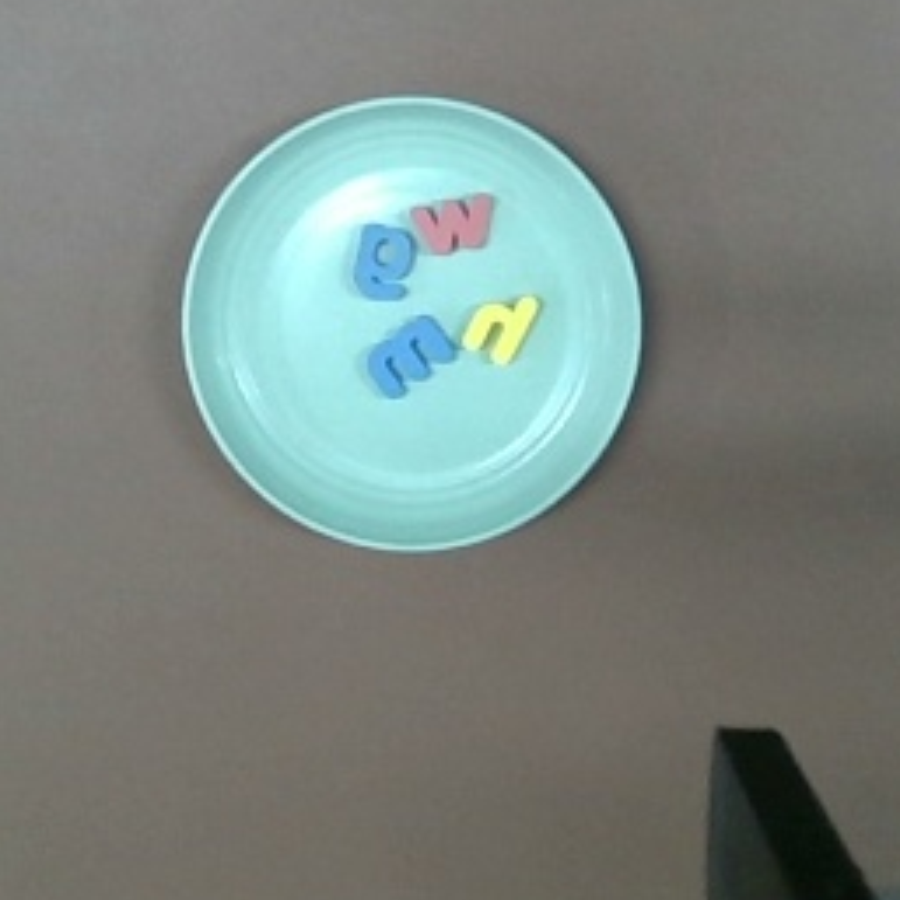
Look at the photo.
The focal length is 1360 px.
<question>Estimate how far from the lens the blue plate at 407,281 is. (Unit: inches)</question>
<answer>24.0 inches</answer>
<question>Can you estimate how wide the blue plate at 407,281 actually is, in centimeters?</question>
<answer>19.9 centimeters</answer>
